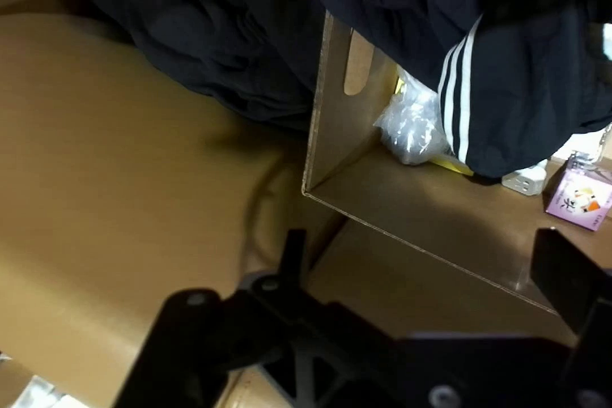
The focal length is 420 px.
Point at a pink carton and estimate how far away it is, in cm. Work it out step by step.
Position in the image: (583, 198)
Edge pixels: (572, 223), (598, 165)
Span in pixels = √((598 − 572)² + (223 − 165)²) = 64 px
Physical span ≈ 7.7 cm
Depth = focal length × physical span / span in pixels = 420 × 7.7 / 64 = 50.5 cm
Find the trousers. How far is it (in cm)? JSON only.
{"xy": [524, 96], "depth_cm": 38.2}
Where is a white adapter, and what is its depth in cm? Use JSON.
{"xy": [526, 179], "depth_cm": 54.2}
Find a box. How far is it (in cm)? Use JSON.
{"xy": [433, 218], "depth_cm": 46.6}
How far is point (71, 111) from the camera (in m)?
0.482
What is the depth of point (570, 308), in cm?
13.4
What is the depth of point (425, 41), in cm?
41.6
